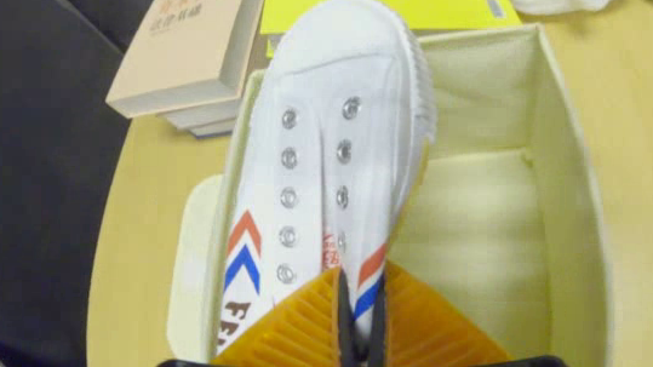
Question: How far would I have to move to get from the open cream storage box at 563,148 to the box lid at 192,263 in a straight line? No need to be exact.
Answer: 15 inches.

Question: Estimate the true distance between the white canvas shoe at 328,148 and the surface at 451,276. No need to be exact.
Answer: 8 inches.

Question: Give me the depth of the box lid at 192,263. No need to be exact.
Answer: 16 inches.

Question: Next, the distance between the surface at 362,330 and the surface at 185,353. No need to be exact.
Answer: 13 inches.

